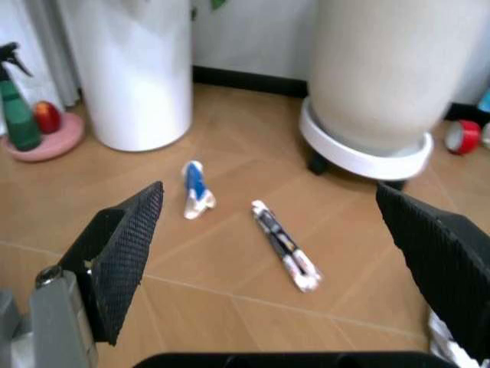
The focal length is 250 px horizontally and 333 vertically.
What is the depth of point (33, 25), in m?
0.749
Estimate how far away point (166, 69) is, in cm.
72.0
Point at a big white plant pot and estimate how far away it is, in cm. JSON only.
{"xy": [130, 45], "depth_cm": 64.4}
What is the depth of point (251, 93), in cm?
113.3
